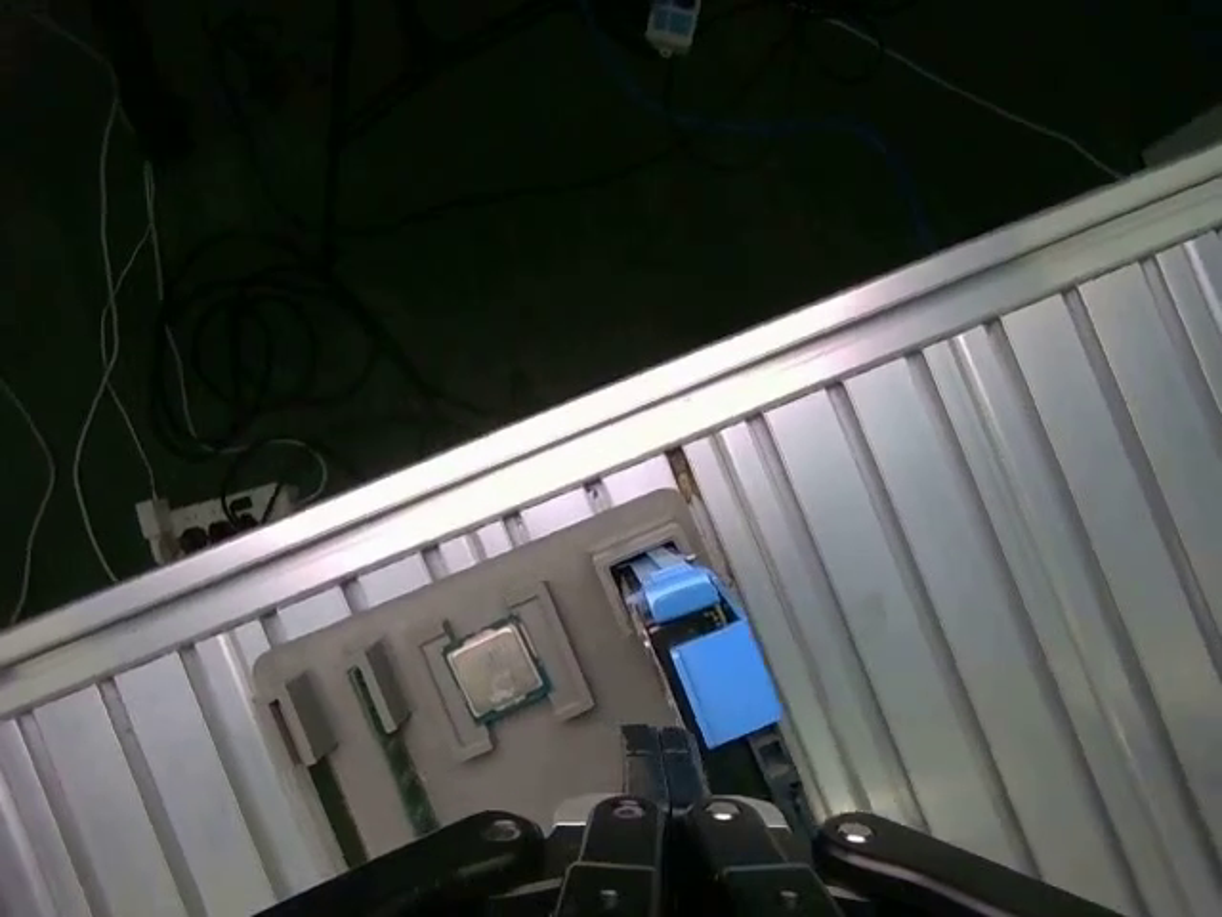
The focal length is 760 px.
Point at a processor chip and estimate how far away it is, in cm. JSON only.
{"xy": [493, 667], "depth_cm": 32.2}
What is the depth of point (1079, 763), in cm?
34.4
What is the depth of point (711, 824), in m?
0.109
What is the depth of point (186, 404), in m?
1.160
